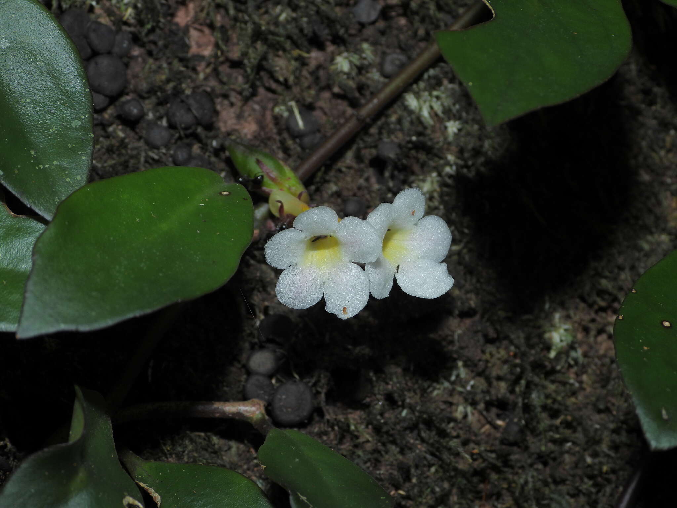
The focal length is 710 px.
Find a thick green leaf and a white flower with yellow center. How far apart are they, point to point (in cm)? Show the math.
Thick green leaf: at (135, 248), depth ≈ 8.2 cm
White flower with yellow center: at (324, 261), depth ≈ 9.7 cm
Difference across the image ≈ 2.2 cm
Depth difference = 9.7 - 8.2 = 1.5 cm
Straight-line distance = √(difference across the image² + depth difference²) = √(2.2² + 1.5²) = 2.7 cm
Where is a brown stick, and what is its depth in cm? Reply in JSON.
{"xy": [200, 411], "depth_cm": 10.6}
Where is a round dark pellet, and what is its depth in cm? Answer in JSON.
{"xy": [292, 403], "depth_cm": 11.3}
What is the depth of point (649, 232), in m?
0.132
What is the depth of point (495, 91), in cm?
8.0
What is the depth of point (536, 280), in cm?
12.5
